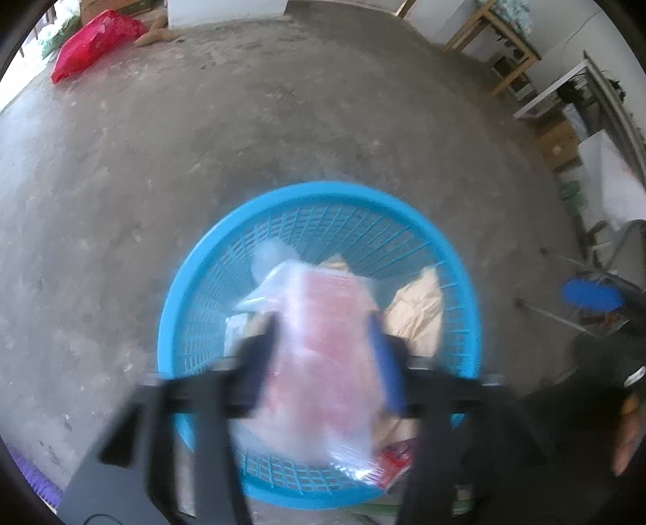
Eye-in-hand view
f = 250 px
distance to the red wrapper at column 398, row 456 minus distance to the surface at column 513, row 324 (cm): -40.8
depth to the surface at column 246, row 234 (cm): 16.2
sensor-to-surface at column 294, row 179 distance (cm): 41.2
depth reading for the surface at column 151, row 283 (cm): 30.2
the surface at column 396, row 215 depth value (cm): 18.5
